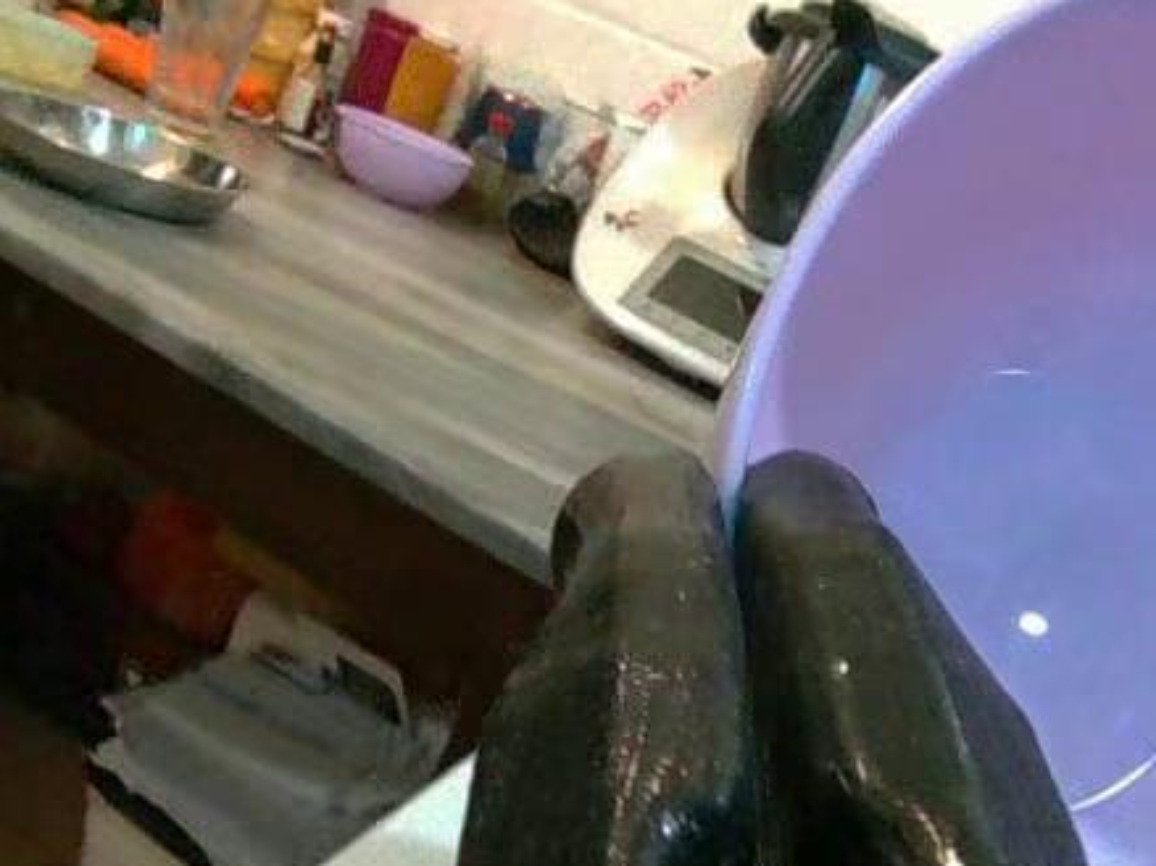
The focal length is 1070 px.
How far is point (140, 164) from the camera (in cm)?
68.9
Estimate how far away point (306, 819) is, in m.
0.876
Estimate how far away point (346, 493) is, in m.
0.460
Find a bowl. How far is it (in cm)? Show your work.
Position in the image: (404, 167)
Edge pixels: (337, 138), (456, 188)
Apparent span = √((456 - 337)² + (188 - 138)²) = 129 px
Actual span ≈ 11.7 cm
Depth = focal length · actual span / apparent span = 1070 · 11.7 / 129 = 97.0 cm
